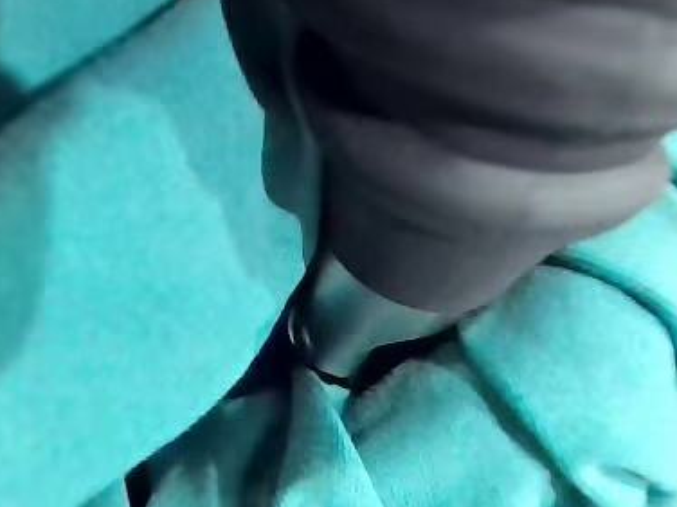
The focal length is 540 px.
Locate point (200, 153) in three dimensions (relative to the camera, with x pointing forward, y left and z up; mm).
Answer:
(63, 17, 12)

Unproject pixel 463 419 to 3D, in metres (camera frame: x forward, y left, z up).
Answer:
(0.085, -0.018, -0.025)

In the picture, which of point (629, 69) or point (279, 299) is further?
point (279, 299)

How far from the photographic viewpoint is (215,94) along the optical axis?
0.062 metres

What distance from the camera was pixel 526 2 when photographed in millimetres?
56

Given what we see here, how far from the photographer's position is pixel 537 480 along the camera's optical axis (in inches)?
3.31

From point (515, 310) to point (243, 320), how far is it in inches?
1.60

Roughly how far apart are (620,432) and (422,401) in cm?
2.8

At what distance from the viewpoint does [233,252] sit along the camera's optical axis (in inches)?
2.70

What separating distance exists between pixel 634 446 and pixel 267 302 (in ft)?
0.190

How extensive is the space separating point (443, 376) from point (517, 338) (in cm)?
1.3

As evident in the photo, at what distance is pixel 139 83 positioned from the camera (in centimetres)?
5.8

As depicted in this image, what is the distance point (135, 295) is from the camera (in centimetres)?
6.4

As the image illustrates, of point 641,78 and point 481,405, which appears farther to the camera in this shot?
point 481,405

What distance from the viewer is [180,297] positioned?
6.7 cm

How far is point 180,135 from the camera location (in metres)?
0.061

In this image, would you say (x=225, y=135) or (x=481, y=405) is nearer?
(x=225, y=135)

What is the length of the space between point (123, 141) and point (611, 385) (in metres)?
0.074

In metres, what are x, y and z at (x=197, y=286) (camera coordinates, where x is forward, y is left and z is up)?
(0.067, 0.018, -0.004)

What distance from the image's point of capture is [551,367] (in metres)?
0.081
